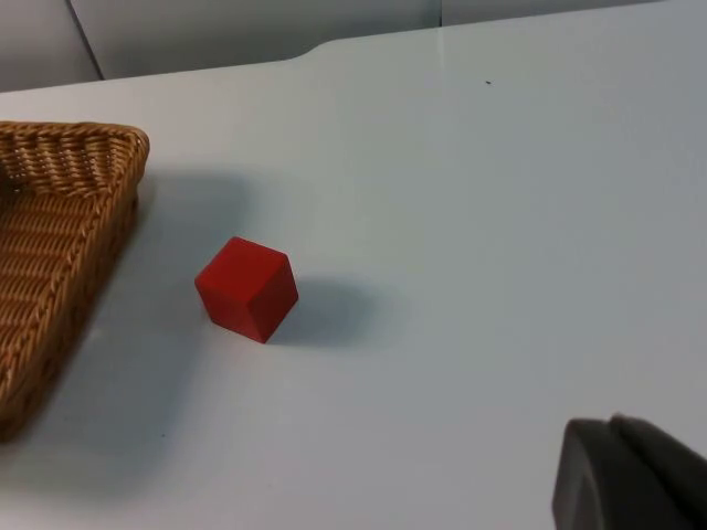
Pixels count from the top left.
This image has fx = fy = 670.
**Work out how far the basket at pixel [55, 220] is from the camera's viewpoint. Report lengths in millimeters. A rough figure will do.**
593 millimetres.

**In the real world, how wide is the cube at pixel [246, 288] in millimeters? A rough figure will do.**
68 millimetres.

**Find the depth of the cube at pixel [246, 288]. Report lengths in millimeters. A rough figure will do.**
468 millimetres.

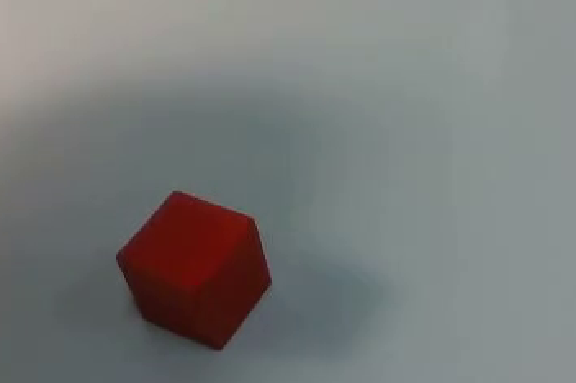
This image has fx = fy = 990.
**Work out how far the small red cube at pixel [198, 270] is from the camera's viewpoint. Report lengths in millimeters. A rough figure will do.**
467 millimetres.

**In the real world, how wide is the small red cube at pixel [198, 270] in millimeters? A rough figure will do.**
69 millimetres.

